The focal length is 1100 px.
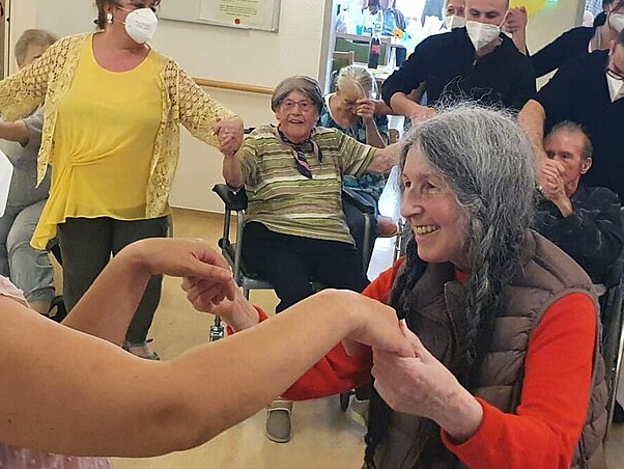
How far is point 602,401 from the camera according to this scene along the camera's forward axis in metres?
1.72

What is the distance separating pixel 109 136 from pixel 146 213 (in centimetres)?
32

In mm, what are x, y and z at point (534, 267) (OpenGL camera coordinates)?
(338, -50, -1667)

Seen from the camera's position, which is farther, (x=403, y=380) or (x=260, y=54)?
(x=260, y=54)

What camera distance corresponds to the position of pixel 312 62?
6136mm

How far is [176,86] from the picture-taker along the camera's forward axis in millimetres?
3858

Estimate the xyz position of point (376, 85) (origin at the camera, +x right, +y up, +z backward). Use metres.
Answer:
(0.36, 0.84, -6.22)

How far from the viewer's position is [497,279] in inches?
64.6

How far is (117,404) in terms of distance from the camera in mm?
956

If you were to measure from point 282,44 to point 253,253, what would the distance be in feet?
7.66

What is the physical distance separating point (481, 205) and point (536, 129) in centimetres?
208

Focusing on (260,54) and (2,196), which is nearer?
(2,196)

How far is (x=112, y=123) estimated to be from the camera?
12.4ft

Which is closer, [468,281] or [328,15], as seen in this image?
[468,281]

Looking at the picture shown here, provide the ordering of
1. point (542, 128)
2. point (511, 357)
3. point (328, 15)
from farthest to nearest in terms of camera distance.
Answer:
point (328, 15) > point (542, 128) > point (511, 357)

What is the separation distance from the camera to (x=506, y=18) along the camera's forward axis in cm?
438

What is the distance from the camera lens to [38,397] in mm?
957

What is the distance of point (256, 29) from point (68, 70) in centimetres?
242

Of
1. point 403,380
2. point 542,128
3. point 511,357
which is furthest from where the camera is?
point 542,128

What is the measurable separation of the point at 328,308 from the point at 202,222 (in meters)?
5.23

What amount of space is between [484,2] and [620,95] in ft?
2.26

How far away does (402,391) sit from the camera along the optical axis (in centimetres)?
138

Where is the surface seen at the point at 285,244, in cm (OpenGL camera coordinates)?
(-10, -4, -406)
